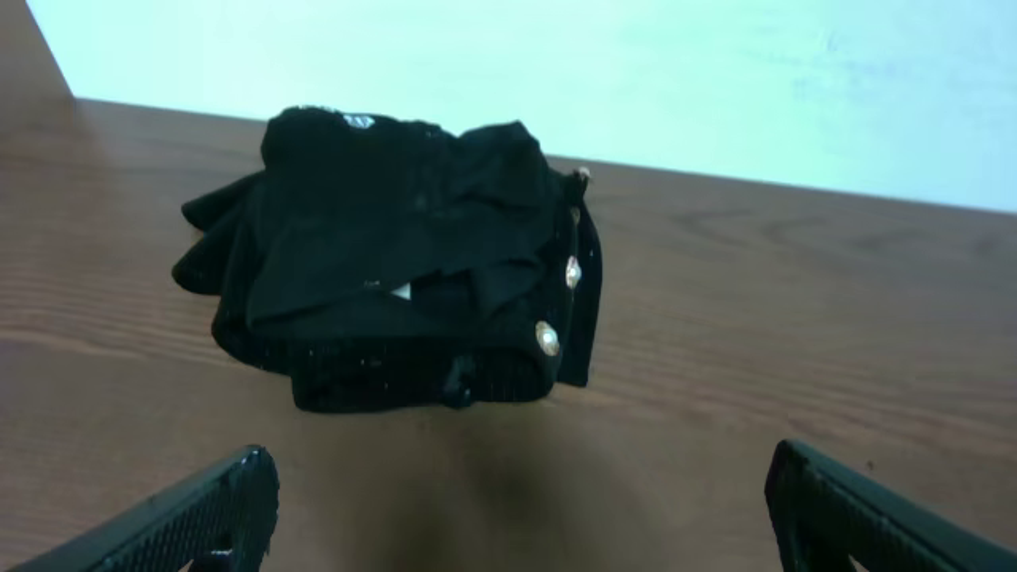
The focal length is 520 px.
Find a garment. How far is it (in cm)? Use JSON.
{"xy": [386, 207], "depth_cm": 37.0}
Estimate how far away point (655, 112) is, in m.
0.572
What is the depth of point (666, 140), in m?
0.595
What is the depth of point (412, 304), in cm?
33.4
